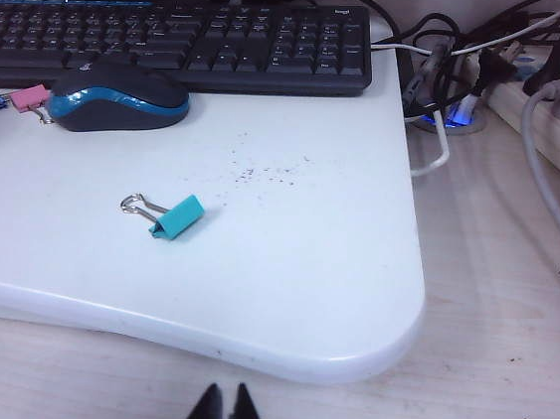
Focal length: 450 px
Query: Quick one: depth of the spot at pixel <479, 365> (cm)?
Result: Around 24.0cm.
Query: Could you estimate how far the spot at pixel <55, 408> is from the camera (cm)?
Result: Around 21.9cm.
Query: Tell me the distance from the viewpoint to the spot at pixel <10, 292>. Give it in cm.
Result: Around 20.8cm.
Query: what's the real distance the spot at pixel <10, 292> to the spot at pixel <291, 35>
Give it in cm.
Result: Around 30.2cm.
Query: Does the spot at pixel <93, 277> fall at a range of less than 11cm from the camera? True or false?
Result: False.
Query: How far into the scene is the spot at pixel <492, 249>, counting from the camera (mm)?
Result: Around 307mm.
